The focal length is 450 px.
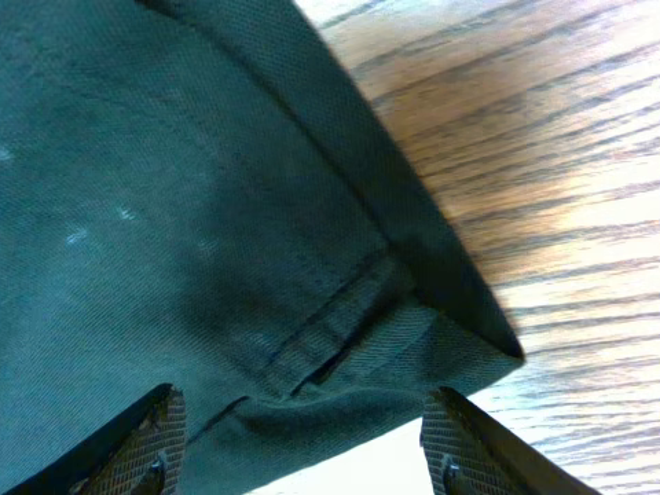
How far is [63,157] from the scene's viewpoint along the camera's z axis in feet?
0.343

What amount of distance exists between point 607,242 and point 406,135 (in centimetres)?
5.1

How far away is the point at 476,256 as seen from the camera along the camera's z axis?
0.108 meters

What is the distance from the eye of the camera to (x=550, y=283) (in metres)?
0.109

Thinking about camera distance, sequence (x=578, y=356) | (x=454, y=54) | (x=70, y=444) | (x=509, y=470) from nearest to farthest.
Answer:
(x=509, y=470) → (x=454, y=54) → (x=578, y=356) → (x=70, y=444)

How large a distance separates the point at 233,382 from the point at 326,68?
0.276 ft

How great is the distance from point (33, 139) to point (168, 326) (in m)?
0.057

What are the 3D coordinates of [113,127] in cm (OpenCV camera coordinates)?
(-5.1, -2.8, 10.1)

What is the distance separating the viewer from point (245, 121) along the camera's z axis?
0.099 m

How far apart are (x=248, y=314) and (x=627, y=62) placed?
0.098 meters

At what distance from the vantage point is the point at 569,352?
0.115m

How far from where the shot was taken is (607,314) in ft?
0.361

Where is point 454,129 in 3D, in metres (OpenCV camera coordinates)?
(0.026, -0.025, 0.097)

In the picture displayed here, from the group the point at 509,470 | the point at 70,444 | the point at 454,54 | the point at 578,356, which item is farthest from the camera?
the point at 70,444

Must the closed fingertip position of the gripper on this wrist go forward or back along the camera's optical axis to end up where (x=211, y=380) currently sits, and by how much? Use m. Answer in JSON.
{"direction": "forward", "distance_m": 0.028}

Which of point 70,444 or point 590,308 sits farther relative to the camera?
point 70,444

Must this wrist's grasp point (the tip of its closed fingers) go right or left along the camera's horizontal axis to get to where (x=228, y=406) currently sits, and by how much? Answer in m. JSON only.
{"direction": "left", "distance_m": 0.024}

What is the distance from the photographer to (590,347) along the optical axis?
0.114 m

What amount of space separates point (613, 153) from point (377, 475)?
4.29 inches

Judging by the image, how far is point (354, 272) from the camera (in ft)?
0.360

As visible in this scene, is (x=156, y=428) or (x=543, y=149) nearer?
(x=156, y=428)

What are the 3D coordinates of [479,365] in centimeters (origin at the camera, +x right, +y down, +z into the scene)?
(3.7, 3.0, 11.5)

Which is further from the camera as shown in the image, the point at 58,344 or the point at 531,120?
the point at 58,344

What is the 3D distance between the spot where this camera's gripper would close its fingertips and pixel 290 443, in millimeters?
44

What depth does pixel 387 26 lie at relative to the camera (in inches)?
3.57

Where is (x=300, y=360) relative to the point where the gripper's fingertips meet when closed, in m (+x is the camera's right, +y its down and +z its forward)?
(-0.002, -0.005, 0.022)
